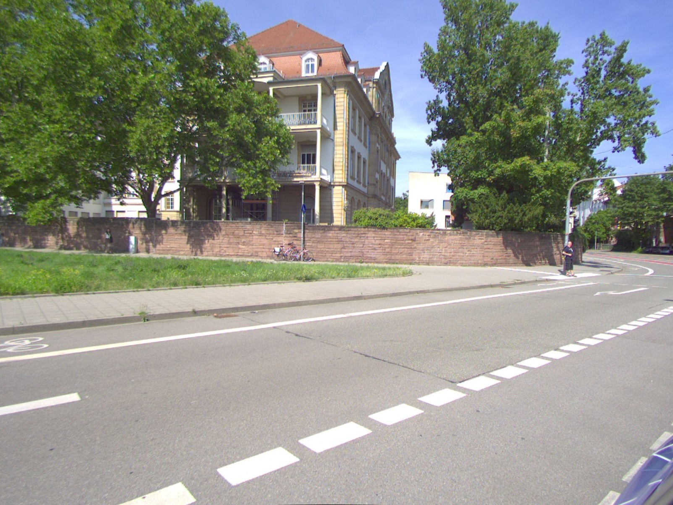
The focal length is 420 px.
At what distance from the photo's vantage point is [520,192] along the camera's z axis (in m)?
27.6

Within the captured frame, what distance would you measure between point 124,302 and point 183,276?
375cm

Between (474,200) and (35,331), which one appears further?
(474,200)

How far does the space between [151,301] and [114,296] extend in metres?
1.12

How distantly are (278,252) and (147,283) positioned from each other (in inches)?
540

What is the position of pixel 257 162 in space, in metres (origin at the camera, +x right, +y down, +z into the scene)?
(-4.94, -5.46, 26.06)

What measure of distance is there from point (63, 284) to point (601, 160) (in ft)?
99.9

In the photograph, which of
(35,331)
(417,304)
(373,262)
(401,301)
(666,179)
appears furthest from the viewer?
(666,179)

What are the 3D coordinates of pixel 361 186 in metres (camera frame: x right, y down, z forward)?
(2.77, -6.91, 45.18)

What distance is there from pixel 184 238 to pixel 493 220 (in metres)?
20.2

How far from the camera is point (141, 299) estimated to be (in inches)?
378

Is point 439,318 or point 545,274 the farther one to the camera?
point 545,274

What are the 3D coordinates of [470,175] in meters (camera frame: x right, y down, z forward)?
(9.70, -5.32, 30.21)

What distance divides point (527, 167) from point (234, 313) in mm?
22697

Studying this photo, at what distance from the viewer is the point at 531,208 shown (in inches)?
1062

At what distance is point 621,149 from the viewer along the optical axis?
2720 centimetres

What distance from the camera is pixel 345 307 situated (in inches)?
400

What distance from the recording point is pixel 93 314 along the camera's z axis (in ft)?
25.5

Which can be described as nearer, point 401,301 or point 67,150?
point 401,301

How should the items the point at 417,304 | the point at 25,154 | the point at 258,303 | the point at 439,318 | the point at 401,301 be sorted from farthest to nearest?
the point at 25,154, the point at 401,301, the point at 417,304, the point at 258,303, the point at 439,318

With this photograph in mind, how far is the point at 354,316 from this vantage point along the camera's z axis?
889 centimetres

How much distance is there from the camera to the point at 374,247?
84.1ft

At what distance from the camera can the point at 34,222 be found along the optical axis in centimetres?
2790
